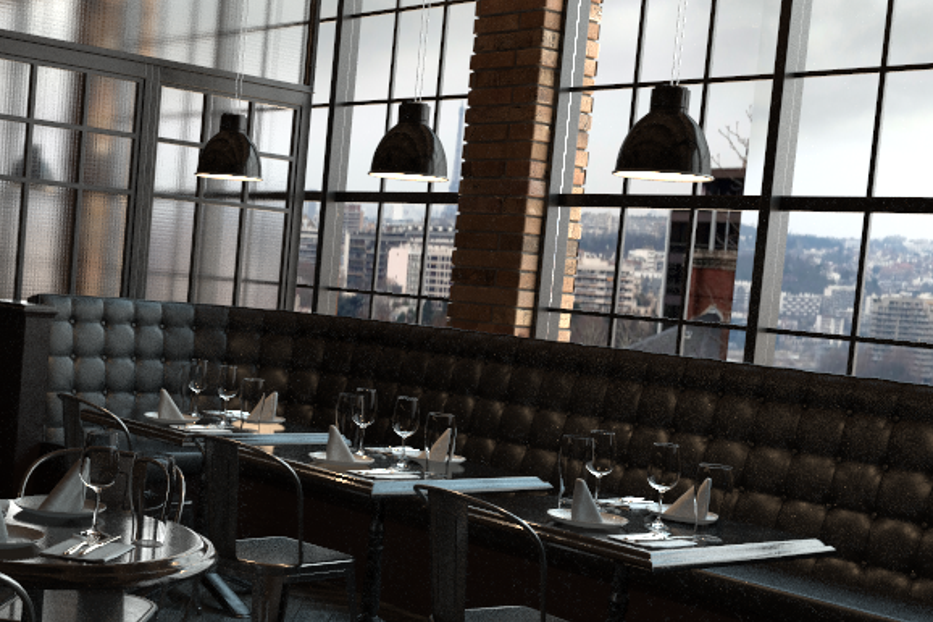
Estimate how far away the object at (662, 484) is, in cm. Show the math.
Endpoints: (664, 442), (660, 534)
Real span: about 27.0 cm
Span in pixels = sqrt((664 - 660)^2 + (534 - 442)^2) = 92 px
Focal length: about 1430 px
Distance from the camera = focal length * real span / span in pixels = 1430 * 27.0 / 92 = 419.7 cm
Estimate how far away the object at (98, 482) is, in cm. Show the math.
Endpoints: (96, 445), (96, 539)
Real span: about 22.0 cm
Span in pixels = 539 - 445 = 94 px
Distance from the camera = focal length * real span / span in pixels = 1430 * 22.0 / 94 = 334.7 cm
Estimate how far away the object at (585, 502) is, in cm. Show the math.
Endpoints: (574, 480), (625, 525)
Real span: about 19.6 cm
Span in pixels = sqrt((625 - 574)^2 + (525 - 480)^2) = 68 px
Distance from the camera = focal length * real span / span in pixels = 1430 * 19.6 / 68 = 412.2 cm
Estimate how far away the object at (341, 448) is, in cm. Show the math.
Endpoints: (328, 426), (372, 465)
Real span: about 20.3 cm
Span in pixels = sqrt((372 - 328)^2 + (465 - 426)^2) = 59 px
Distance from the camera = focal length * real span / span in pixels = 1430 * 20.3 / 59 = 492.0 cm
